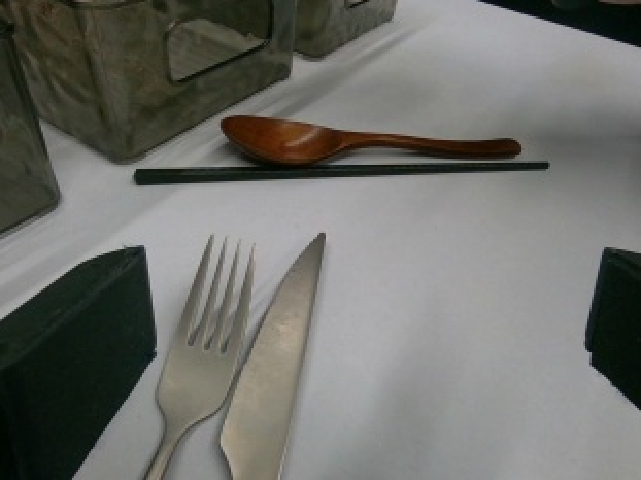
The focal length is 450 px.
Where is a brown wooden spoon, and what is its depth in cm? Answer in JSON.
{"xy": [283, 143], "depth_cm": 23.4}
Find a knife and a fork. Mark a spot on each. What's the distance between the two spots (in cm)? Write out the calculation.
Knife: at (254, 431), depth ≈ 14.0 cm
Fork: at (207, 343), depth ≈ 16.3 cm
Difference in the image plane ≈ 3.1 cm
Depth difference = 16.3 − 14.0 = 2.3 cm
Distance = √(difference in the image plane² + depth difference²) = √(3.1² + 2.3²) = 3.9 cm
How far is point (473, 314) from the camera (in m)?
0.190
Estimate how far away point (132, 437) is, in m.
0.136
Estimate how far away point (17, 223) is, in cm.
18.5
